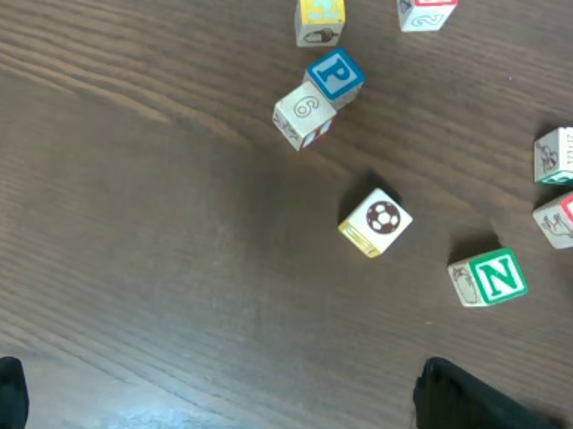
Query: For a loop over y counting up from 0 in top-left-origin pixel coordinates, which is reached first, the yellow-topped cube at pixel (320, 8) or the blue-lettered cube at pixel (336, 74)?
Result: the yellow-topped cube
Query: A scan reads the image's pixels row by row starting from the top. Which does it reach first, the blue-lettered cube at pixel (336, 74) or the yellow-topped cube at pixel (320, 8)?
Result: the yellow-topped cube
